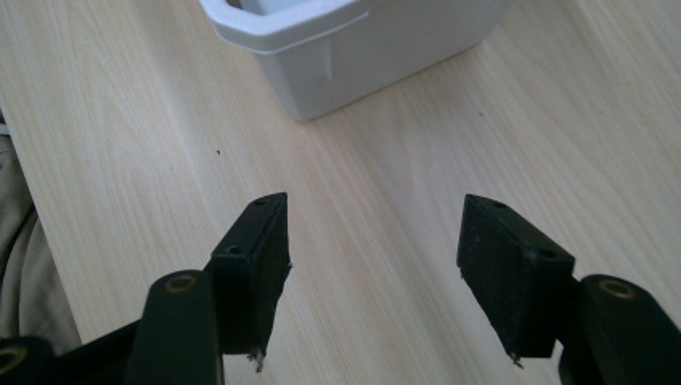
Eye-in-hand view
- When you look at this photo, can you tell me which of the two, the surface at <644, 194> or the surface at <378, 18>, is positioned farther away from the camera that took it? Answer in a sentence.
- Of the two, the surface at <644, 194> and the surface at <378, 18>, the farther is the surface at <644, 194>.
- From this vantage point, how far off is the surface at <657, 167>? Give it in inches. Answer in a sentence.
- The range from the camera to the surface at <657, 167> is 9.7 inches.
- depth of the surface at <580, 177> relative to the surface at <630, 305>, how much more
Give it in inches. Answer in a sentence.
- Measured from the camera, the surface at <580, 177> sits behind the surface at <630, 305> by 7.2 inches.
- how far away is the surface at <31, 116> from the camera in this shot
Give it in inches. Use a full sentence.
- The distance between the camera and the surface at <31, 116> comes out to 9.6 inches.
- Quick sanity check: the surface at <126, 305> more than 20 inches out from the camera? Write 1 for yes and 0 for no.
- 0
